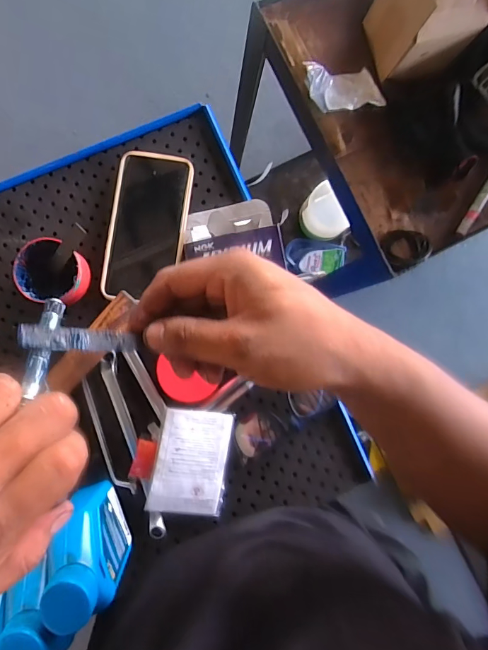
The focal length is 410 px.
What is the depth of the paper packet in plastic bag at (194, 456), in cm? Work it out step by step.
Edge pixels: (197, 409), (182, 515)
Physical size ≈ 11.3 cm
Size in the image = √((197 − 182)² + (515 − 409)²) = 107 px
Distance = focal length × physical size / size in the image = 410 × 11.3 / 107 = 43.3 cm
